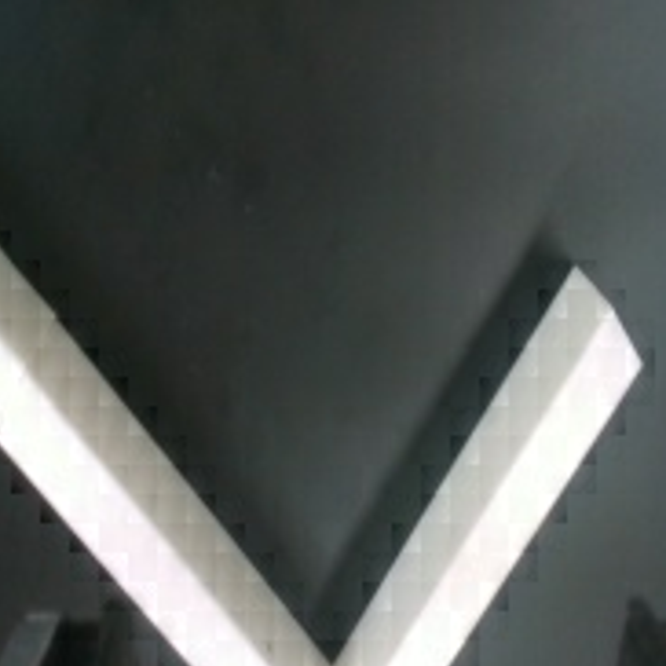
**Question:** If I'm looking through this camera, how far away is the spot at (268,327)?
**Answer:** It's 235 mm away.

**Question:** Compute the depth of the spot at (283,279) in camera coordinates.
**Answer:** 232 mm or so.

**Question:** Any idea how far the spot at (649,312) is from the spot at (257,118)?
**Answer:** Roughly 171 mm.

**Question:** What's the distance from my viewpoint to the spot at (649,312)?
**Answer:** The depth is 247 mm.

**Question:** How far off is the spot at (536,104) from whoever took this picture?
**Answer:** Depth: 226 mm.

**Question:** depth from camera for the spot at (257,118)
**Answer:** I'd say 219 mm.

